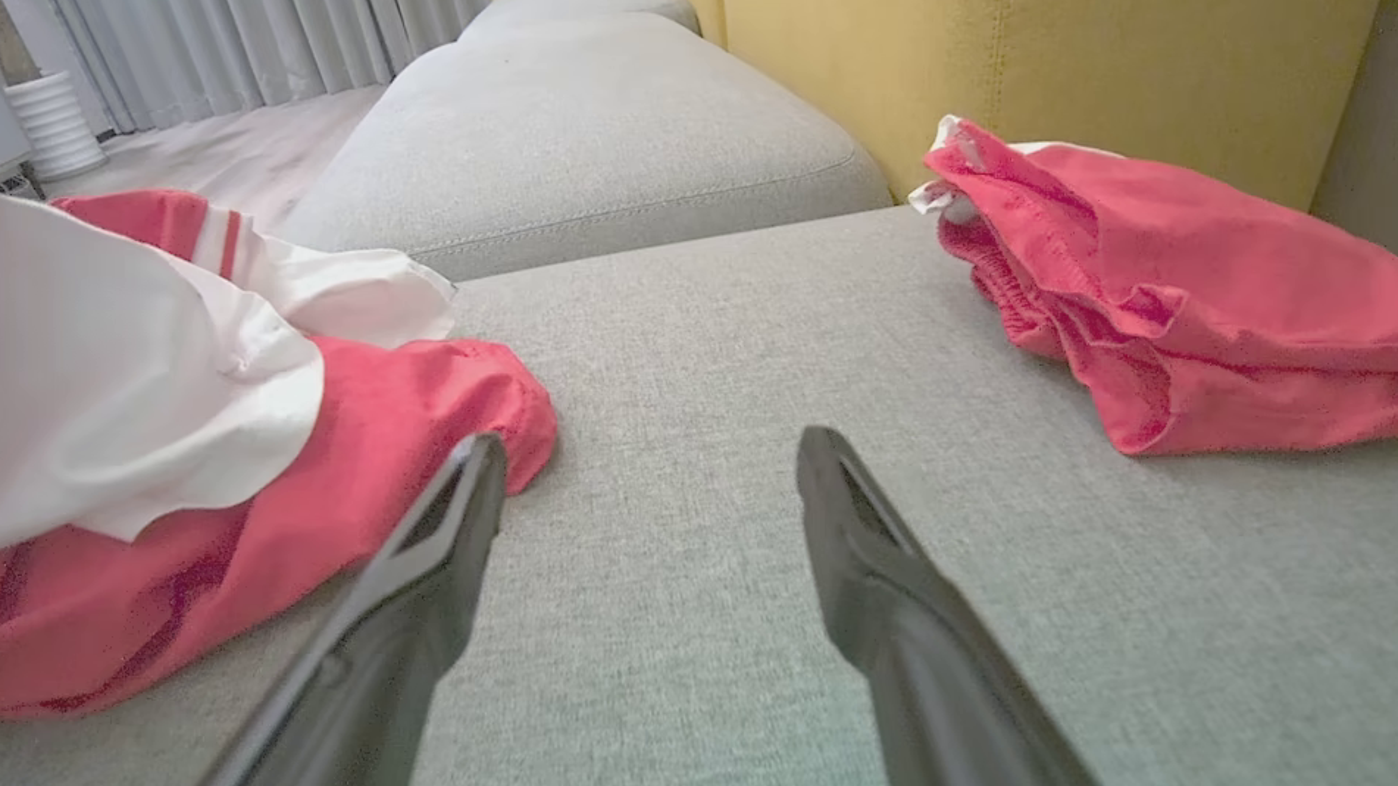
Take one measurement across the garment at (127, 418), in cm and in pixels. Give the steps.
Physical span ≈ 15.0 cm
Edge pixels: (127, 194), (127, 695)
Apparent span = 695 - 194 = 501 px
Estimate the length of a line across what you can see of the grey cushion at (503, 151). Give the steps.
Physical span ≈ 50.2 cm
Edge pixels: (313, 185), (799, 100)
Apparent span = √((799 - 313)² + (185 - 100)²) = 493 px
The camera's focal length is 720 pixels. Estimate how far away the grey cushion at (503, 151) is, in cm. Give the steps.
Distance = focal length × physical span / apparent span = 720 × 50.2 / 493 = 73.3 cm
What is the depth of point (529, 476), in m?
0.23
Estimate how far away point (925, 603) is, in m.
0.08
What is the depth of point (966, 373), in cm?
25.9
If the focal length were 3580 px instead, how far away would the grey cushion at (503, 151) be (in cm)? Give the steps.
Distance = focal length × physical span / apparent span = 3580 × 50.2 / 493 = 364.5 cm
